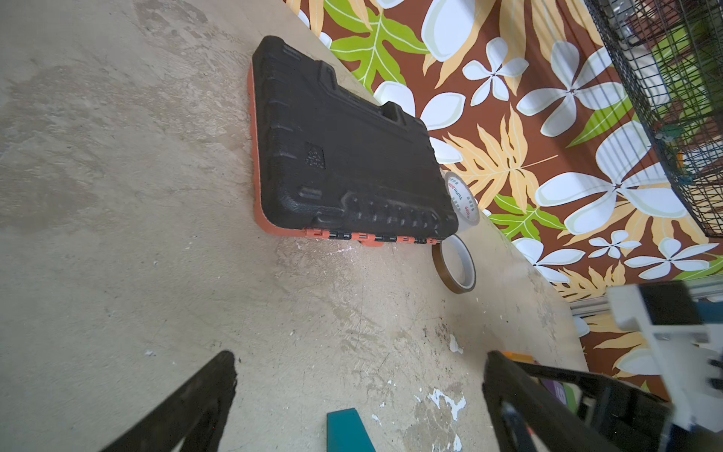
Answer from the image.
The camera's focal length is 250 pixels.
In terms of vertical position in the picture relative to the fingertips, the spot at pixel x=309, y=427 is further down.
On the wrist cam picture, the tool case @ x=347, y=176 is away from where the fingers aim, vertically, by 1.6 cm up.
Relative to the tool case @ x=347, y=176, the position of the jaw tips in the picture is lower.
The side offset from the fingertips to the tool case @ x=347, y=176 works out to 0.9 cm left.
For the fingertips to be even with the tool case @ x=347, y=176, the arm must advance 17.4 cm.
